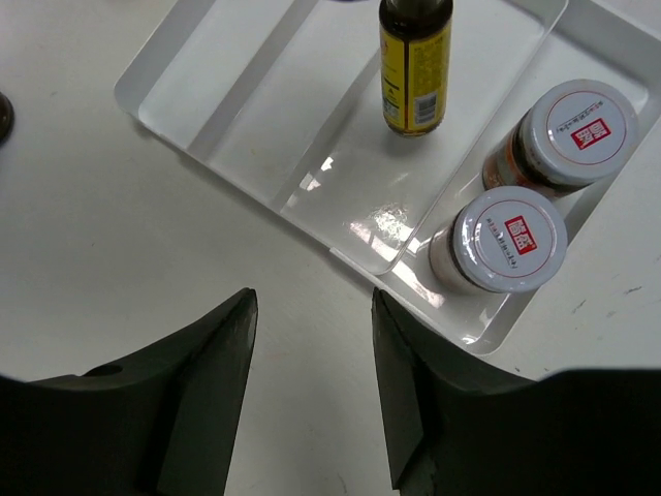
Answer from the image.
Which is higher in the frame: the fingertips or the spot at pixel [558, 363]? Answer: The fingertips
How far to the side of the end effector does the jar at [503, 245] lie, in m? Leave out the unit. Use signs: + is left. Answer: -0.103
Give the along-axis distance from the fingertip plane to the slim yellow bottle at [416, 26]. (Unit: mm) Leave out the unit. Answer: 128
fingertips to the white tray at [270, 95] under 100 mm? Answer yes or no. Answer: No
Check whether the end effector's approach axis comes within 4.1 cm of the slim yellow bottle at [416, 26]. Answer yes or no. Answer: No
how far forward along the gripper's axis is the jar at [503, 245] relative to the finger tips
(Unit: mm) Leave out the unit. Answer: 66
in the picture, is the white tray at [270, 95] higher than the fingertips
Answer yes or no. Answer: Yes
